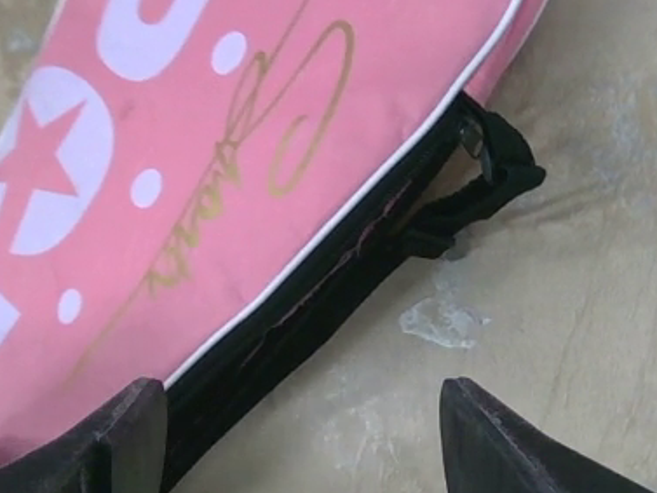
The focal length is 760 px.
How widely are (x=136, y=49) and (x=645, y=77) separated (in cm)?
22.3

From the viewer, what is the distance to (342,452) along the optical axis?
31.3 cm

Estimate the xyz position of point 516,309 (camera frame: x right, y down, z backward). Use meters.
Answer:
(0.073, 0.025, -0.295)

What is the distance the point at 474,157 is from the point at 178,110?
13.6 cm

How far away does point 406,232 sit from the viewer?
0.291m

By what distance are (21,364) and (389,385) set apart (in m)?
0.165

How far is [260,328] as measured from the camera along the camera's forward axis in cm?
28.6

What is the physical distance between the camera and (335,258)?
28.6 centimetres

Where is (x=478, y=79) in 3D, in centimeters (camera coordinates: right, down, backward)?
(5.1, -5.7, -26.7)

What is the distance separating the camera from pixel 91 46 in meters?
0.380

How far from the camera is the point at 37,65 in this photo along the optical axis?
0.399 meters

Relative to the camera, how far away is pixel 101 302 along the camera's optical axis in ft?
1.047

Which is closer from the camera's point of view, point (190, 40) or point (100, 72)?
point (190, 40)

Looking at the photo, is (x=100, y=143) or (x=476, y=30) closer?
(x=476, y=30)

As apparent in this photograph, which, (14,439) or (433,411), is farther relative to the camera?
(14,439)

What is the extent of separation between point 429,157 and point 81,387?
171mm

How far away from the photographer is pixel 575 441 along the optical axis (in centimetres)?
27.7

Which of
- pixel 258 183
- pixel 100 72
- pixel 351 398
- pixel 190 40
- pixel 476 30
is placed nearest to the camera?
pixel 476 30

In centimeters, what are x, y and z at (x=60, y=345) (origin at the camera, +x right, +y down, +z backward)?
(-11.7, 4.3, -32.5)

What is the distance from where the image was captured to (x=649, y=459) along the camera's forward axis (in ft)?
0.870

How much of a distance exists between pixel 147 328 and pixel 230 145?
0.081m

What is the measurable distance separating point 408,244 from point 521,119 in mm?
70

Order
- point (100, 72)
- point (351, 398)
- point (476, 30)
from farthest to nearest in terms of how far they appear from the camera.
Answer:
point (100, 72) → point (351, 398) → point (476, 30)
